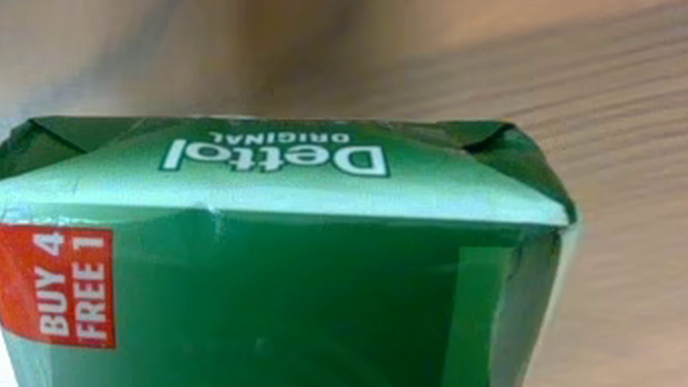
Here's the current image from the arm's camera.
From the lens, point <406, 144> is about 0.06 m away.
The camera's distance to point <122, 225> comes out to 0.05 m.
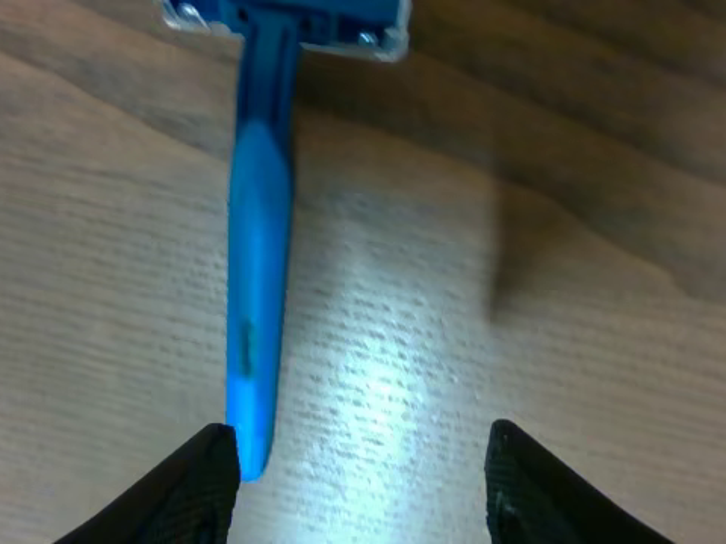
From the lens, point <242, 141> is about 0.08 m away.
The camera's distance to point <701, 307> comes out to 0.11 m.
